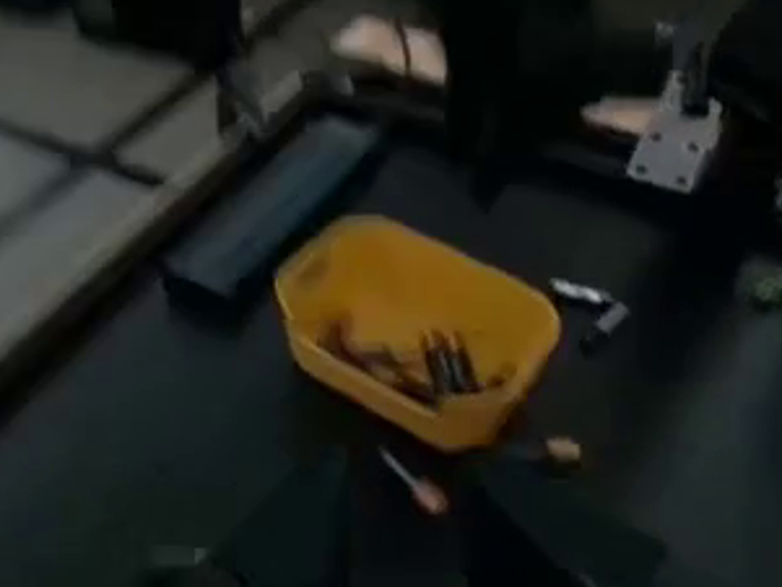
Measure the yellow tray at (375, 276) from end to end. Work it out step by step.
Physical size ~ 16.4 cm
Opposite edges: (293, 257), (526, 392)
Apparent size = sqrt((526 - 293)**2 + (392 - 257)**2) = 269 px
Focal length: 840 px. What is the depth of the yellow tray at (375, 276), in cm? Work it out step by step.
Depth = focal length * physical size / apparent size = 840 * 16.4 / 269 = 51.2 cm
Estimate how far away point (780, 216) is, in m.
0.640
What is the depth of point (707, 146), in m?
0.687
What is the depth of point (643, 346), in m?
0.555
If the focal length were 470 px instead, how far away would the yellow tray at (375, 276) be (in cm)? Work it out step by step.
Depth = focal length * physical size / apparent size = 470 * 16.4 / 269 = 28.7 cm
